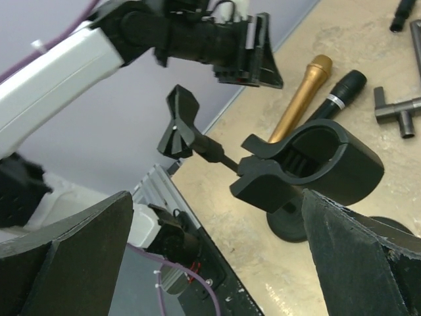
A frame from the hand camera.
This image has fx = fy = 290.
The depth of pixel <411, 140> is 0.444m.
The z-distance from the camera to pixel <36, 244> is 0.076m.
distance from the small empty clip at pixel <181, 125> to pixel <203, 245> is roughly 0.370m
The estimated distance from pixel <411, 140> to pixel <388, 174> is 0.065m.
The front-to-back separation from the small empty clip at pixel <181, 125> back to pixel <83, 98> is 0.339m.
